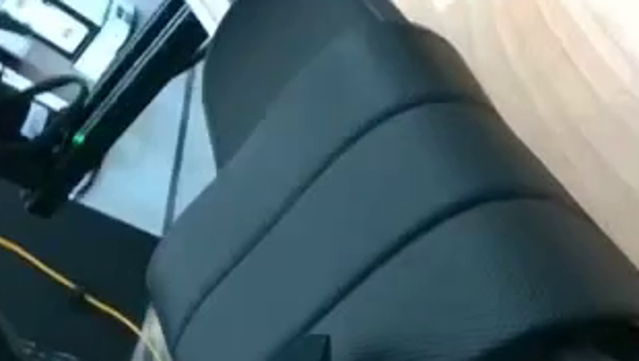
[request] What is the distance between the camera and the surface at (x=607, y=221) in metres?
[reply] Approx. 0.141 m.
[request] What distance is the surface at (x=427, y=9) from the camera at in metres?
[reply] Approx. 0.245 m.
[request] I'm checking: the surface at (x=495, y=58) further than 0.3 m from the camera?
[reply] Nope.
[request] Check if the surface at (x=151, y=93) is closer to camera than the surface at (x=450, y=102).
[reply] Nope.
